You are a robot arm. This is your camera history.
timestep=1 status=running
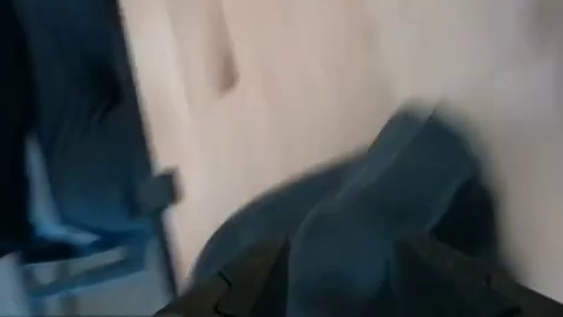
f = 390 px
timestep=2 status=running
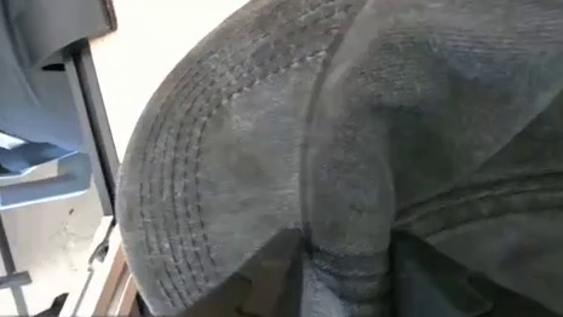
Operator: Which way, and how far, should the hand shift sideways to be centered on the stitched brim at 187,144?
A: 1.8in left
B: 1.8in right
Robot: A: 1.8in left
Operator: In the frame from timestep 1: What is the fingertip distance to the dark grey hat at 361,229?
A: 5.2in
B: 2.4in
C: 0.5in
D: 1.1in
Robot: B: 2.4in
